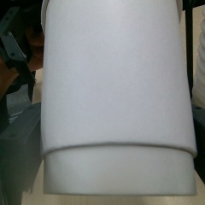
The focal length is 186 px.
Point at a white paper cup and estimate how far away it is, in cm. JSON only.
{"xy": [115, 98], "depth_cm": 5.9}
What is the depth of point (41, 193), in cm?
18.4
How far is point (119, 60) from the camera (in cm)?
6.1
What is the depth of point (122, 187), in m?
0.05
